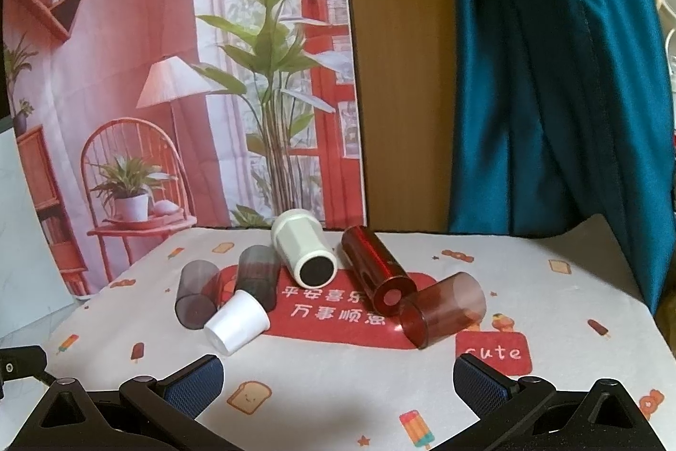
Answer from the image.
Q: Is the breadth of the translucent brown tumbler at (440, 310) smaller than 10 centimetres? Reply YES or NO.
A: YES
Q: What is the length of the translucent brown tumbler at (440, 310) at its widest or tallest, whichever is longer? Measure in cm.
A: 10.9 centimetres
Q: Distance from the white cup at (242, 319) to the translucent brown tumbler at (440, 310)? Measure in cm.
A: 24.0 centimetres
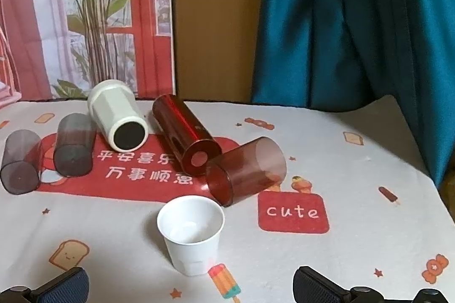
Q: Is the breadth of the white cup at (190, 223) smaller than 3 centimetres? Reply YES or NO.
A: NO
